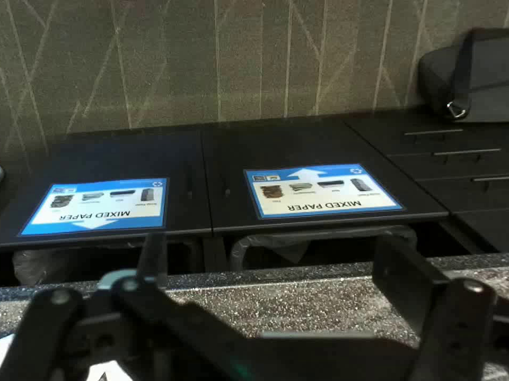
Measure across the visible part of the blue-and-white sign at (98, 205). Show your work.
Physical size ~ 27.9 cm
Edges: (36, 210), (164, 201)
Size in the image = sqrt((164 - 36)**2 + (210 - 201)**2) = 128 px
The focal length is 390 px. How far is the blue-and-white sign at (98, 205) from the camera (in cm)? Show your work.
Distance = focal length * physical size / size in the image = 390 * 27.9 / 128 = 85.0 cm
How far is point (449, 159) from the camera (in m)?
0.94
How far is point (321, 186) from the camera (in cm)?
86.2
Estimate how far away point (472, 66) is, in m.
1.12
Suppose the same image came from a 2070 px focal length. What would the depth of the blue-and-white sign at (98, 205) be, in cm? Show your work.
Distance = focal length * physical size / size in the image = 2070 * 27.9 / 128 = 451.2 cm
